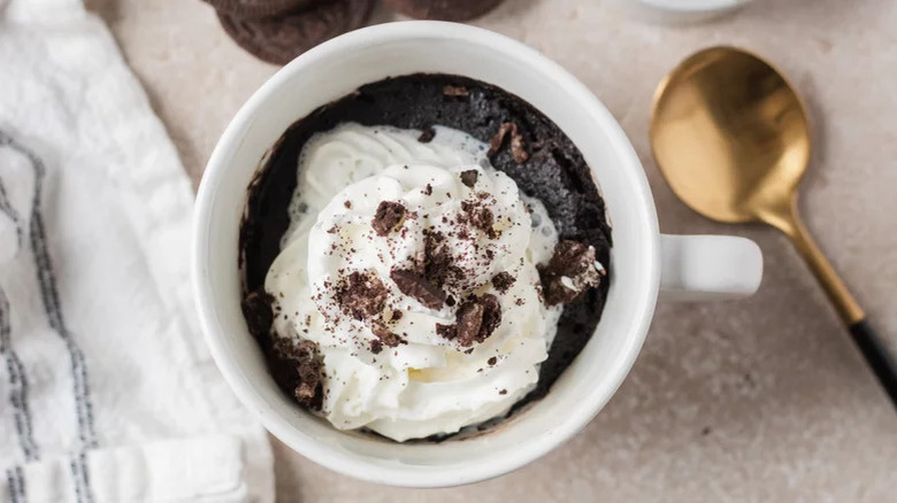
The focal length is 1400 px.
Operator: What depth would a depth sensor at the camera report for the spoon bowl at x=729, y=134?
Robot: 36.7 cm
Operator: Quick one: depth of the chocolate cake at x=505, y=153?
Robot: 31.5 cm
Operator: Depth estimate for the white mug at x=612, y=177, please.
Robot: 30.1 cm
Operator: how far away is the chocolate cake at x=505, y=153 from the spoon bowl at x=729, y=134
Robot: 8.1 cm
